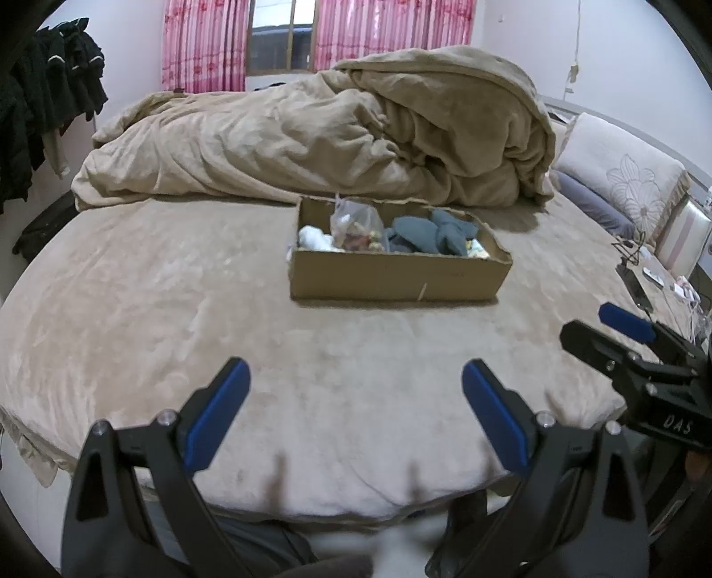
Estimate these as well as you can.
Now determine: the heaped beige duvet near column 337, row 142 or the shallow cardboard box near column 395, row 277, which is farther from the camera?
Answer:
heaped beige duvet
Along the viewing direction, how far away is point column 274, row 347? In centimeters, please. Number only.
Answer:
24.3
For this image, is the camera closer to point column 134, row 293 or not, when compared with point column 309, row 153?
Answer:
yes
Which of point column 171, row 420 or point column 270, row 418 is the shorter distance from the camera?
Answer:
point column 171, row 420
